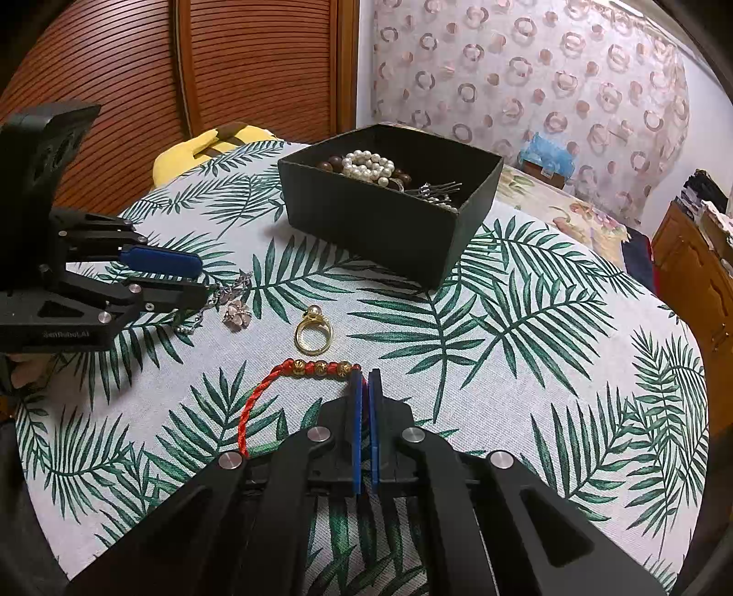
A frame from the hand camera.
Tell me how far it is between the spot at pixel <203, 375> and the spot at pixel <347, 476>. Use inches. 4.1 inches
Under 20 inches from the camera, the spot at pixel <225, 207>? yes
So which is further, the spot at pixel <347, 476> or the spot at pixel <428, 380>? the spot at pixel <428, 380>
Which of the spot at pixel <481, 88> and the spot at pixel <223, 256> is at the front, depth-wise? the spot at pixel <223, 256>
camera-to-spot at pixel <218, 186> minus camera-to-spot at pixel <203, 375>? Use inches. 5.6 inches
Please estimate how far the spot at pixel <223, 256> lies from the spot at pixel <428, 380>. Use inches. 6.5 inches
